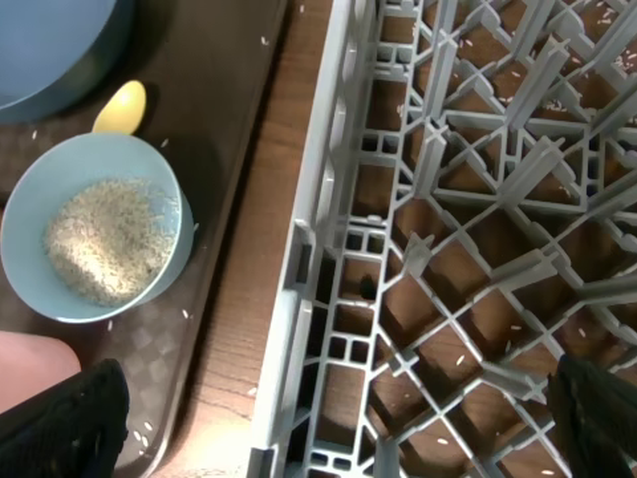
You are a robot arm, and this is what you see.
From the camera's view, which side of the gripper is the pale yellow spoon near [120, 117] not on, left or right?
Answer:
Right
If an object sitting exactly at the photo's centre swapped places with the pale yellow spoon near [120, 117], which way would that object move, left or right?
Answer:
Left
